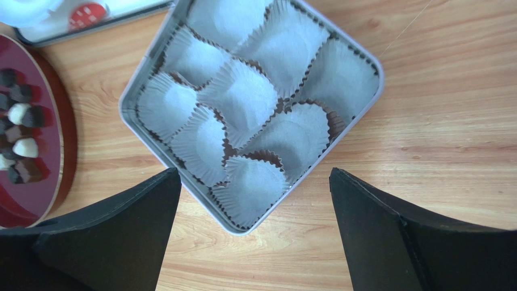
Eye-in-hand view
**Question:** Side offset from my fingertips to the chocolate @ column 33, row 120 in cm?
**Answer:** Left: 32.4 centimeters

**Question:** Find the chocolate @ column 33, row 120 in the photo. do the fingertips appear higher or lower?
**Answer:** Lower

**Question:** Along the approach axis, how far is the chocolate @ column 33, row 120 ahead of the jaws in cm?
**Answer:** 18.4 centimeters

